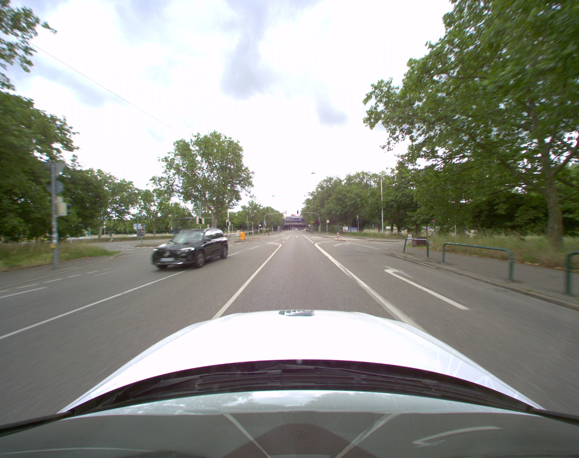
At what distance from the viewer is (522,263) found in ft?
26.3

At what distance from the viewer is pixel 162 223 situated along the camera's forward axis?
60528mm

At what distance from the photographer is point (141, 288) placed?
239 inches

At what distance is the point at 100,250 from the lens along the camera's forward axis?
15.7 m

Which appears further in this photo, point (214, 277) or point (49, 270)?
point (49, 270)

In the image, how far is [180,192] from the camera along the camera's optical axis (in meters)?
30.7

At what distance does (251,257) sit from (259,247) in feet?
22.7

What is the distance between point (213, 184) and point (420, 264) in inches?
1063

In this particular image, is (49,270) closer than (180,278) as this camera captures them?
No

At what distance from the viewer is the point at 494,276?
21.2ft

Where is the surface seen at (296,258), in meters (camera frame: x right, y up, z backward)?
(0.14, -1.55, -11.01)

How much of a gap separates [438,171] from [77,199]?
27323 millimetres

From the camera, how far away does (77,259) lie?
13011 mm

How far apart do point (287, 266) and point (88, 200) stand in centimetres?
1890

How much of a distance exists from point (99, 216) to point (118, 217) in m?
36.3

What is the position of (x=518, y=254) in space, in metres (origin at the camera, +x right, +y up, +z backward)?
(9.21, -1.09, -8.89)

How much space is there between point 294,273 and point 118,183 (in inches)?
2040

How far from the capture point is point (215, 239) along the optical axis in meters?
10.5

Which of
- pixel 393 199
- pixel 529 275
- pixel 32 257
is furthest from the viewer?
pixel 393 199

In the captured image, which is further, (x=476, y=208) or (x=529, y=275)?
(x=476, y=208)

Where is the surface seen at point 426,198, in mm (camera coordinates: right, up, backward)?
(9851, 2122, -16079)

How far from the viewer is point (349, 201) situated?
45.3 m

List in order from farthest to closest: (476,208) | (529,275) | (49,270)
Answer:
(476,208), (49,270), (529,275)
